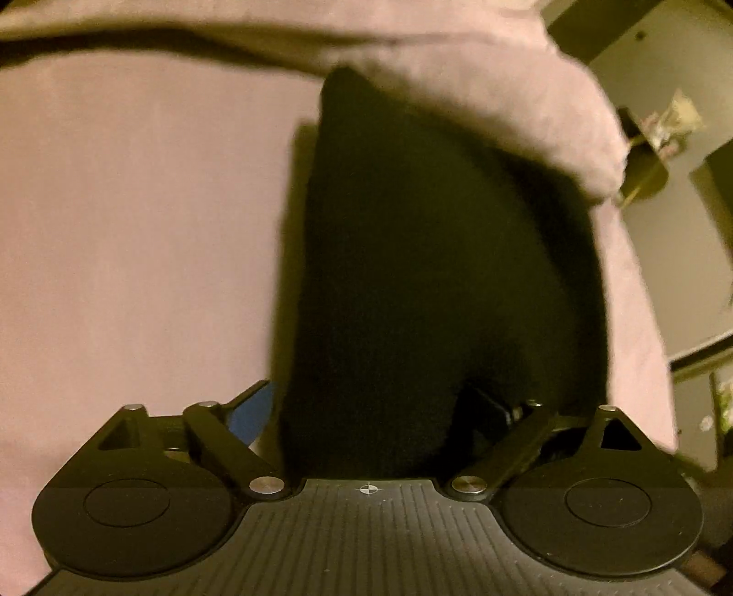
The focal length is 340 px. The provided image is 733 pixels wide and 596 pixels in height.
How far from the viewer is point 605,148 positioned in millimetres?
409

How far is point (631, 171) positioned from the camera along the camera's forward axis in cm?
154.1

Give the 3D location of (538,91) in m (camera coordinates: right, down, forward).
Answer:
(0.221, -0.281, 0.343)

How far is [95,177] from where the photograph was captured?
16.0cm

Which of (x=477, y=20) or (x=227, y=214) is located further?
(x=477, y=20)

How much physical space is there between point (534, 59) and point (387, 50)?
0.237m

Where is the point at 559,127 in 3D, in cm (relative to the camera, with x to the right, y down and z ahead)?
(26.0, -24.5, 36.8)

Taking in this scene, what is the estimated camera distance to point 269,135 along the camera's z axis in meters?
0.241

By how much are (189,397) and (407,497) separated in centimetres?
14.5

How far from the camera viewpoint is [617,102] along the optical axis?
5.378ft

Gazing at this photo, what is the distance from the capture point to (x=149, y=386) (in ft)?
0.500

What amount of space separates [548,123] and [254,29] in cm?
36.6

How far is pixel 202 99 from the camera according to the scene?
223 mm

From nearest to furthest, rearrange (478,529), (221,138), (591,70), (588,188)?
1. (478,529)
2. (221,138)
3. (588,188)
4. (591,70)

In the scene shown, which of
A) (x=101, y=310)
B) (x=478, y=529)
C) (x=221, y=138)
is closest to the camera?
(x=478, y=529)

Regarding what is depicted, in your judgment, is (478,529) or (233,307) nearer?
(478,529)

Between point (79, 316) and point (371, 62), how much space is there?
0.339m

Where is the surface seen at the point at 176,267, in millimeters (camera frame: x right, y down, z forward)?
(-108, -24, 176)

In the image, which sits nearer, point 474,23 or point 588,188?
point 474,23

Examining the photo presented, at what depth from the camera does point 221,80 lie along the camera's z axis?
239 millimetres

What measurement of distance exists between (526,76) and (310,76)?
0.271m

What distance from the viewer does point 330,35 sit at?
262mm

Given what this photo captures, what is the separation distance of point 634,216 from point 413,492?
2388 millimetres
